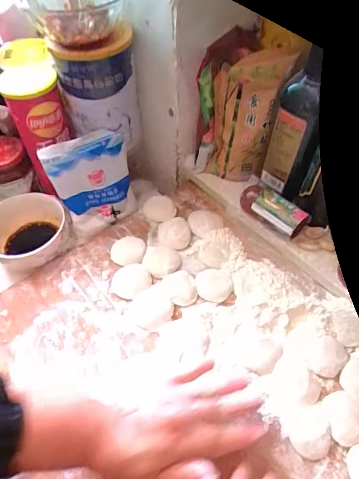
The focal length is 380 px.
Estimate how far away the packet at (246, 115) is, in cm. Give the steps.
Opposite edges: (266, 48), (219, 177)
Physical span ~ 18.0 cm
Apparent span = sqrt((266 - 219)**2 + (177 - 48)**2) = 137 px
Depth = focal length * physical span / apparent span = 380 * 18.0 / 137 = 49.9 cm
